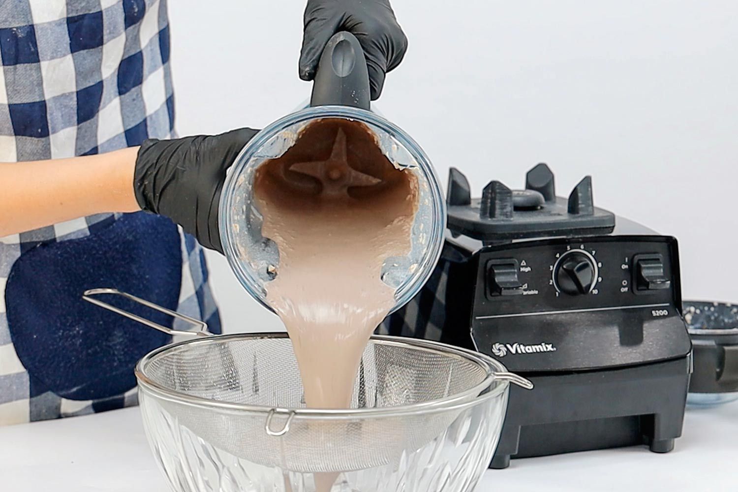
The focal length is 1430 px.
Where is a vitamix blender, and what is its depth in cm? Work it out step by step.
Position in the image: (562, 315)
Opposite edges: (449, 178), (673, 445)
Size in pixels = sqrt((673 - 449)^2 + (445 - 178)^2) = 349 px
Real size: about 28.0 cm
Depth = focal length * real size / size in pixels = 1430 * 28.0 / 349 = 114.7 cm
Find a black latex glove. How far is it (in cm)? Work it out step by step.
Position in the image: (188, 180)
Opposite edges: (165, 215), (234, 130)
Size in pixels = sqrt((234 - 165)^2 + (215 - 130)^2) = 109 px
Real size: about 8.3 cm
Depth = focal length * real size / size in pixels = 1430 * 8.3 / 109 = 108.9 cm
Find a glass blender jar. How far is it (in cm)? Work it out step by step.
Position in the image: (285, 132)
Opposite edges: (247, 289), (378, 114)
Size in pixels = sqrt((378 - 247)^2 + (289 - 114)^2) = 219 px
Real size: about 15.5 cm
Depth = focal length * real size / size in pixels = 1430 * 15.5 / 219 = 101.2 cm
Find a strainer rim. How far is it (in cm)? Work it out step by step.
Position in the image: (338, 412)
Opposite edges: (137, 379), (509, 382)
Size in pixels = sqrt((509 - 137)^2 + (382 - 379)^2) = 372 px
Real size: about 24.5 cm
Depth = focal length * real size / size in pixels = 1430 * 24.5 / 372 = 94.2 cm
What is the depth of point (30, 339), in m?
1.259
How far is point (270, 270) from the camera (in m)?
1.046
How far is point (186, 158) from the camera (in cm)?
108.3
